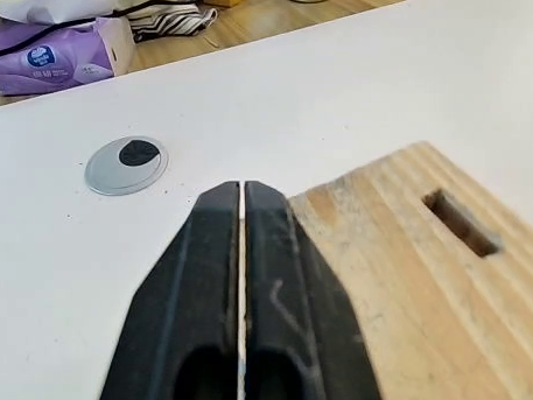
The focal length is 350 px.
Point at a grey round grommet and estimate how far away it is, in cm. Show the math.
Location: (132, 162)
Endpoints: (85, 179), (166, 152)
Apparent size = sqrt((166 - 85)**2 + (179 - 152)**2) = 85 px
Physical size ~ 6.0 cm
Depth = focal length * physical size / apparent size = 350 * 6.0 / 85 = 24.7 cm
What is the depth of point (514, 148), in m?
0.24
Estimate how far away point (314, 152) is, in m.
0.26
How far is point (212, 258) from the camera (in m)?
0.07
